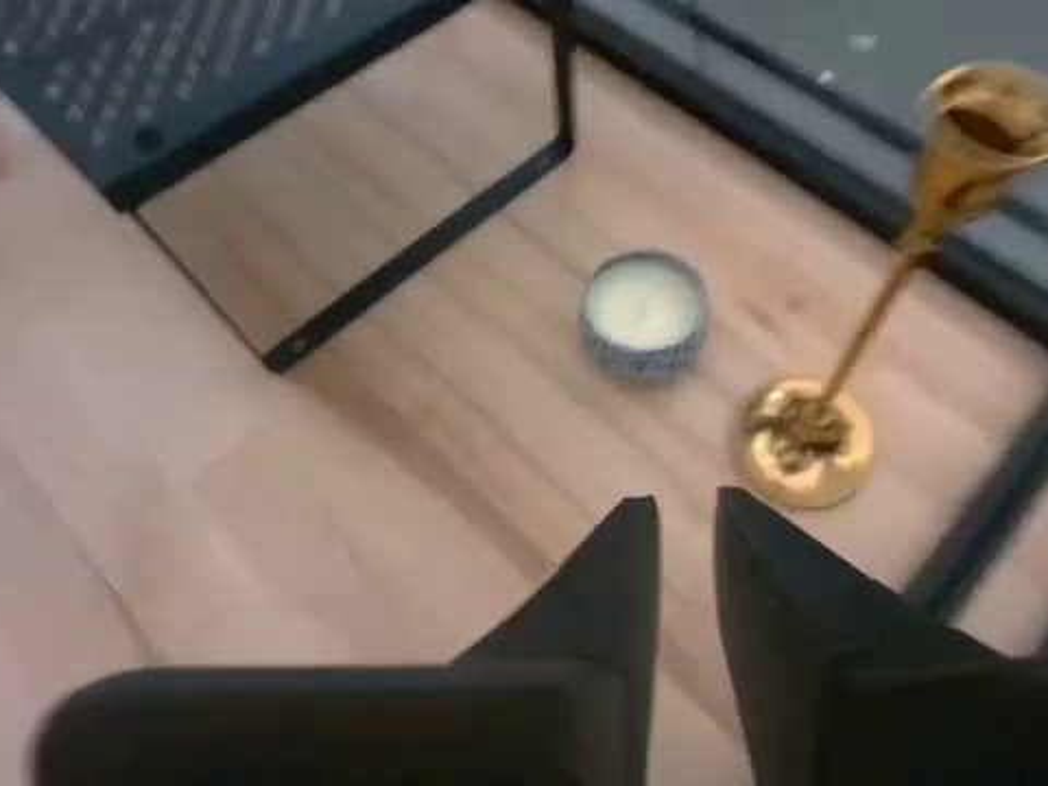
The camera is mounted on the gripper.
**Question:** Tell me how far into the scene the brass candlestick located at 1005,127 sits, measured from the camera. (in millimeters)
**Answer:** Around 171 millimeters.

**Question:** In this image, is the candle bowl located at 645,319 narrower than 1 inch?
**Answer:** Nope.

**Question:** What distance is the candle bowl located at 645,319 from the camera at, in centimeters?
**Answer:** Around 33.6 centimeters.

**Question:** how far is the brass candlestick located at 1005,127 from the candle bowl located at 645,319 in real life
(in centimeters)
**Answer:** Around 18.7 centimeters.

